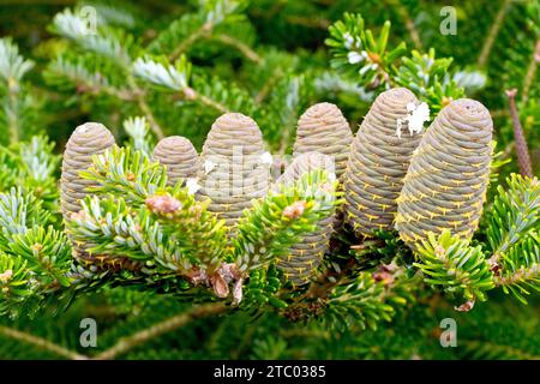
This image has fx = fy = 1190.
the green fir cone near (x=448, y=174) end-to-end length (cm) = 6
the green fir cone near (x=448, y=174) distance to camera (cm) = 43
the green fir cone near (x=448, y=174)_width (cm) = 3
